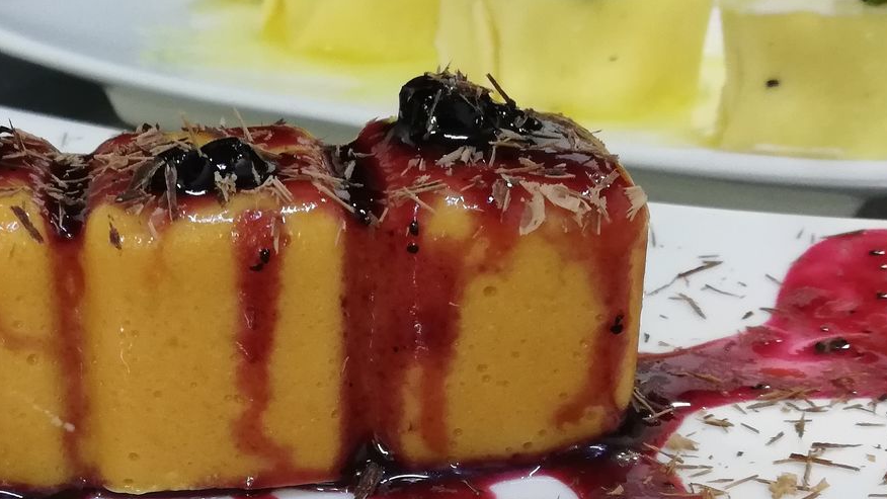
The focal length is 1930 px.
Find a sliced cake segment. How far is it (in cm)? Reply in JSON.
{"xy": [492, 280], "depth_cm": 31.8}
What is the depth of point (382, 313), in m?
0.32
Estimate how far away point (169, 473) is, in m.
0.32
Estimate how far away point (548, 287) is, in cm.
32.0
